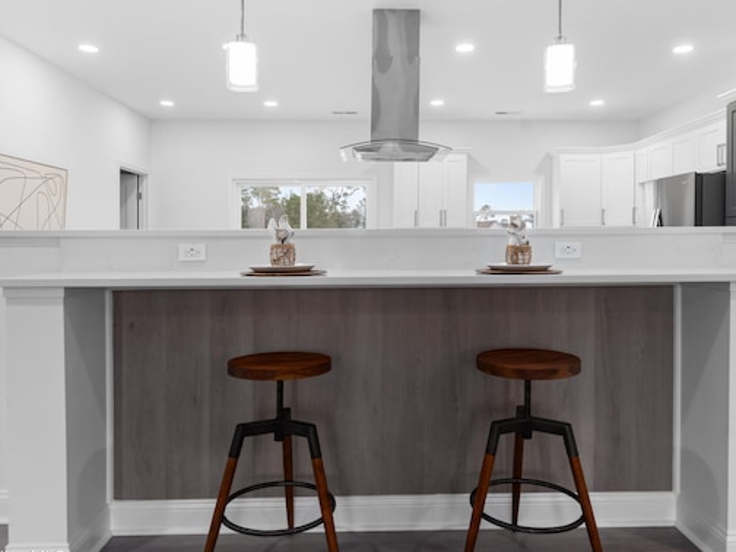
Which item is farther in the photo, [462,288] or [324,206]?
[324,206]

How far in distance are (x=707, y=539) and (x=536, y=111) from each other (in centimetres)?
568

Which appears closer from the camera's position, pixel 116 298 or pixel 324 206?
pixel 116 298

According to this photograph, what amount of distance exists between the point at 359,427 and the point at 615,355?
1045 mm

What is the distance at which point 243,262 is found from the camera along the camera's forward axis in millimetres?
2460

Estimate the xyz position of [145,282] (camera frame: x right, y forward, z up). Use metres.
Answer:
(-0.71, 1.96, -0.02)

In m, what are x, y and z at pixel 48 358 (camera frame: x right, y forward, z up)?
(-1.03, 2.02, -0.27)

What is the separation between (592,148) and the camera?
711 cm

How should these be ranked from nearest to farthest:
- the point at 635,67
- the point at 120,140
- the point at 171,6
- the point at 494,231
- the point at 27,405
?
the point at 27,405 → the point at 494,231 → the point at 171,6 → the point at 635,67 → the point at 120,140

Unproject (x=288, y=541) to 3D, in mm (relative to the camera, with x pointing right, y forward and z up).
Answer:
(-296, 2279, -992)

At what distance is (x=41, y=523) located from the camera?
2.01m

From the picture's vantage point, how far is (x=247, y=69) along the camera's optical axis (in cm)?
284

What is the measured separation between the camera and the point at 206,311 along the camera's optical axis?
2359mm

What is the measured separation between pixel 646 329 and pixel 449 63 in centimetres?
358

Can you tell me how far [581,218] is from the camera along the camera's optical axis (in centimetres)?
702

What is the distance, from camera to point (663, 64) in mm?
5204

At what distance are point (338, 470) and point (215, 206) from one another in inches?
231

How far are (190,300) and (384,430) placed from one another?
2.97 feet

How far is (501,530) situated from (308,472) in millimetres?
783

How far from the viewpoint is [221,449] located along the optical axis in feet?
7.75

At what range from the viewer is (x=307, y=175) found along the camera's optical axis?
7.66 meters

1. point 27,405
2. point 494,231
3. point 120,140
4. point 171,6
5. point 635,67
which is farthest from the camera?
point 120,140
